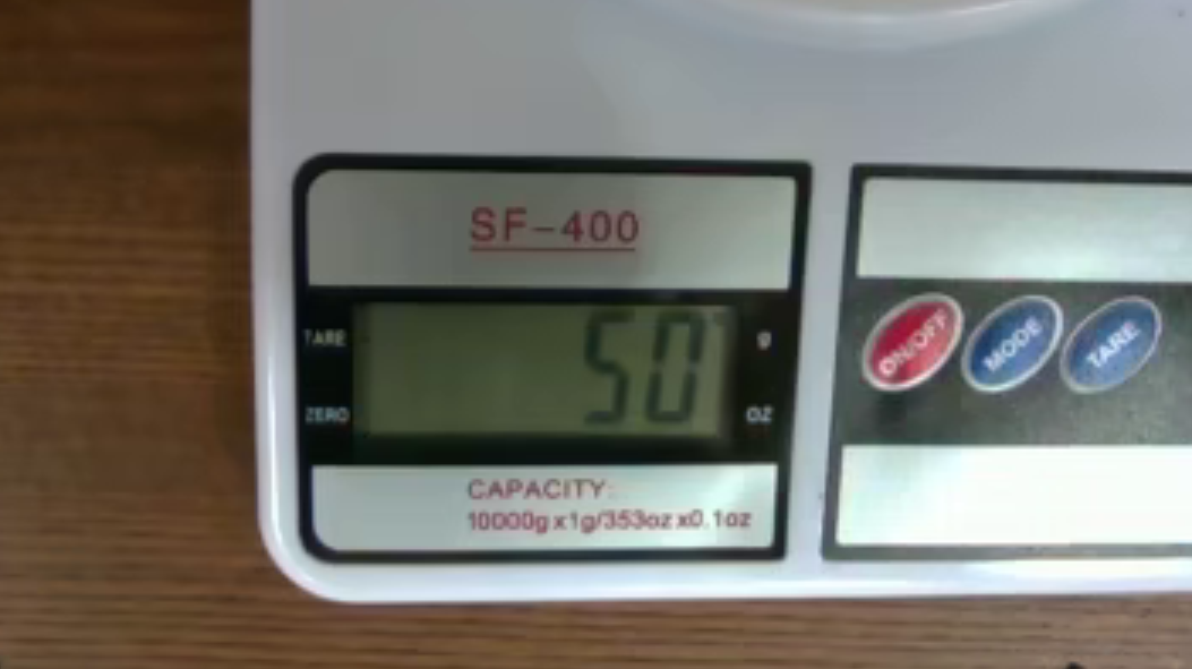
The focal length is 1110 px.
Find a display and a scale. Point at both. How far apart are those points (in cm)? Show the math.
Display: at (470, 371), depth: about 15.1 cm
Scale: at (809, 93), depth: about 14.6 cm
Difference in the image plane: about 5.9 cm
Depth difference = 15.1 - 14.6 = 0.5 cm
Total distance = sqrt(difference in the image plane^2 + depth difference^2) = sqrt(5.9^2 + 0.5^2) = 5.9 cm
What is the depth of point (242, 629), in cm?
16.9
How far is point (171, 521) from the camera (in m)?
0.167
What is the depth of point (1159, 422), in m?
0.159
